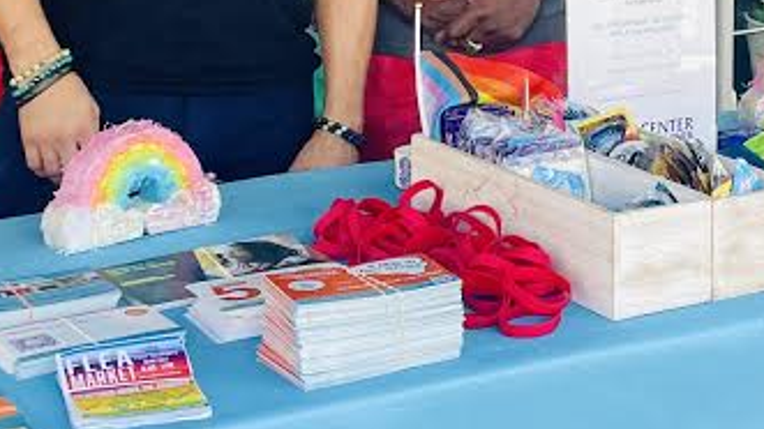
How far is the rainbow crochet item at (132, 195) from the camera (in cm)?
244.7
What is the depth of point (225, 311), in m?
2.062
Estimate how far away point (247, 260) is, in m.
2.270
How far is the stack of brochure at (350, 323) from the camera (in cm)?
191.8
